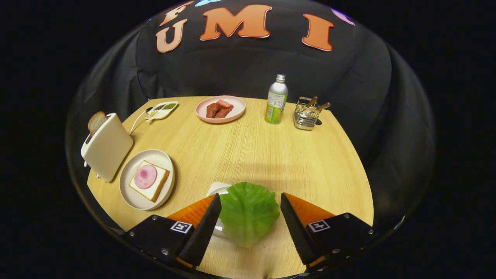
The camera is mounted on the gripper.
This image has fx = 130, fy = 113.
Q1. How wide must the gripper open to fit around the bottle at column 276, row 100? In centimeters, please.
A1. About 5.9 centimeters.

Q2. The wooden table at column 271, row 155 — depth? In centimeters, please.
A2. Roughly 33.3 centimeters from the viewpoint.

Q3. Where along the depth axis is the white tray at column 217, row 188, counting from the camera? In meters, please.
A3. That's 0.249 meters.

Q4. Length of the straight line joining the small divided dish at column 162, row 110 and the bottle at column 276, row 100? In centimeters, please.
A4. 52.3 centimeters

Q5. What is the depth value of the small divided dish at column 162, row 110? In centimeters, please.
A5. Around 48.3 centimeters.

